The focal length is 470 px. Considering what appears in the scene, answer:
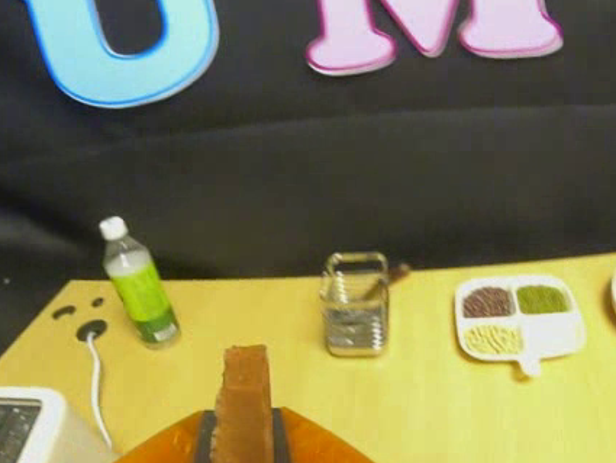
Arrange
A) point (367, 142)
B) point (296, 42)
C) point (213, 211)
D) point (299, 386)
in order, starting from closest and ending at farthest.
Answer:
point (299, 386), point (296, 42), point (367, 142), point (213, 211)

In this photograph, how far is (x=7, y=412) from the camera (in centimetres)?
30.5

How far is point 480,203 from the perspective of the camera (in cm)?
66.3

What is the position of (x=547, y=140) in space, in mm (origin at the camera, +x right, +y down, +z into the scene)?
(339, -144, 598)

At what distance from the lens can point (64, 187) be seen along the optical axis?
72.8 centimetres

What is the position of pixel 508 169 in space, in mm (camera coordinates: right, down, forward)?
(286, -99, 629)

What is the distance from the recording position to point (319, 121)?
62.6cm

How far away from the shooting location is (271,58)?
585 millimetres

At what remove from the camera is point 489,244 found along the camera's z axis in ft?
2.284

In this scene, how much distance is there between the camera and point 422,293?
636mm

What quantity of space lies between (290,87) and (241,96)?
70 millimetres

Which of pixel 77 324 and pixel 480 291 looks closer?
pixel 480 291

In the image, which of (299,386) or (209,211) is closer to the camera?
(299,386)

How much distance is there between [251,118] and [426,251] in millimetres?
346

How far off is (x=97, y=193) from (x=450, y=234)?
566 millimetres

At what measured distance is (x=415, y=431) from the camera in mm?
429

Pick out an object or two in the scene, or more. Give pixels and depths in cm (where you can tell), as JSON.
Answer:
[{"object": "green bottle", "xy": [141, 283], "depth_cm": 56.6}, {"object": "wooden table", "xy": [586, 440], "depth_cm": 36.2}, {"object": "clear glass container", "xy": [354, 305]}]

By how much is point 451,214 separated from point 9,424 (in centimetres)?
62.1
